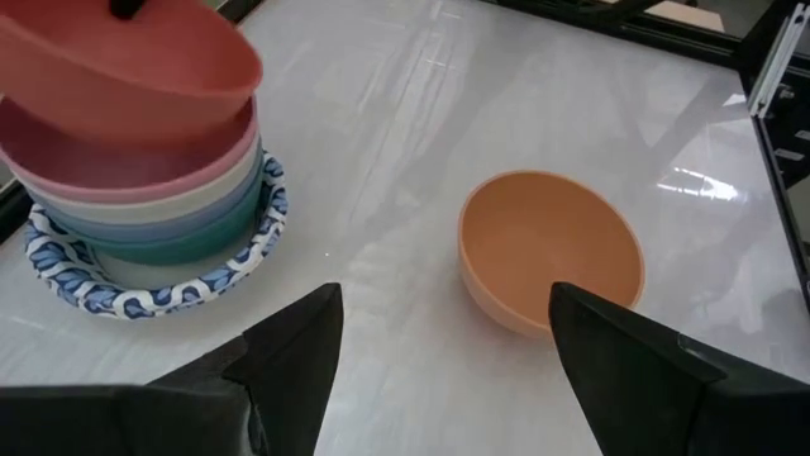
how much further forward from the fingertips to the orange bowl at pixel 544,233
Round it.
11 in
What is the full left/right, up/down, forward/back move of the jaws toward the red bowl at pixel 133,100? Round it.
left: 6 in, up: 2 in, forward: 5 in
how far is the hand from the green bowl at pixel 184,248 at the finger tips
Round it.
10 in
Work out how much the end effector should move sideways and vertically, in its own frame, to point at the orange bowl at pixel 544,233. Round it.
right: 5 in, down: 3 in
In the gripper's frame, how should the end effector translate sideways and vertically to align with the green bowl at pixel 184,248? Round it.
left: 7 in, down: 2 in
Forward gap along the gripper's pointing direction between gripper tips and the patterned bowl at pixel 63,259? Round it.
7 in
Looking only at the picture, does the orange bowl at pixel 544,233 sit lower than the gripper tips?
no
